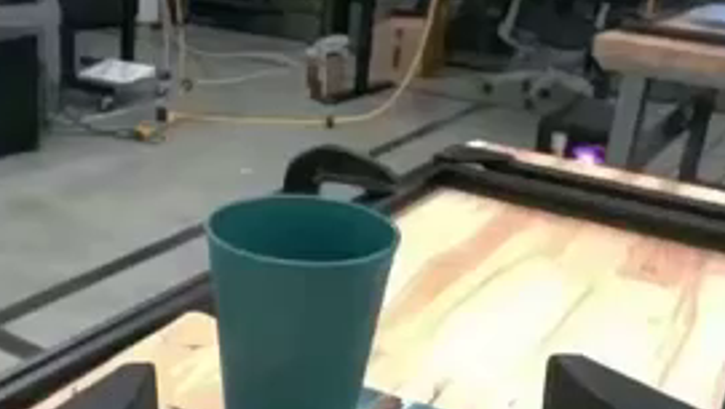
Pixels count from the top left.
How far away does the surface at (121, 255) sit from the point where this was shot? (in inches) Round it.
92 inches.
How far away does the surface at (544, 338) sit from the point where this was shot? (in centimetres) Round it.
54 centimetres.
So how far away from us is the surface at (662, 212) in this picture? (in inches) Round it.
30 inches.
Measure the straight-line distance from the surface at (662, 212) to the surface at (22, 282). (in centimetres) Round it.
176 centimetres.
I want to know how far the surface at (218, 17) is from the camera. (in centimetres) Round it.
453 centimetres.
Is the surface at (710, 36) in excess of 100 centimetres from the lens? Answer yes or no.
Yes.
